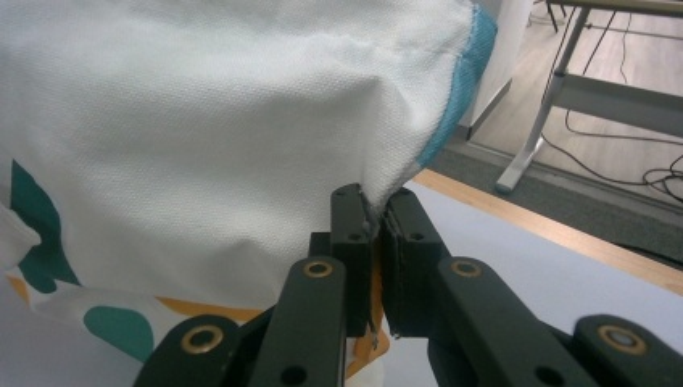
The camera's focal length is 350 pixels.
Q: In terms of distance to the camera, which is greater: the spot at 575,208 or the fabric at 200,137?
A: the spot at 575,208
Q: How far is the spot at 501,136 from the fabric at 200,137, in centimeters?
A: approx. 185.3 cm
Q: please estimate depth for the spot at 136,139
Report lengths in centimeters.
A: approx. 13.7 cm
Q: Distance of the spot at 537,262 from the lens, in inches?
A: approx. 13.2 in
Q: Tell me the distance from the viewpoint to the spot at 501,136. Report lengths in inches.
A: approx. 68.6 in
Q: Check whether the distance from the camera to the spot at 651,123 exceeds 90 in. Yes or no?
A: no
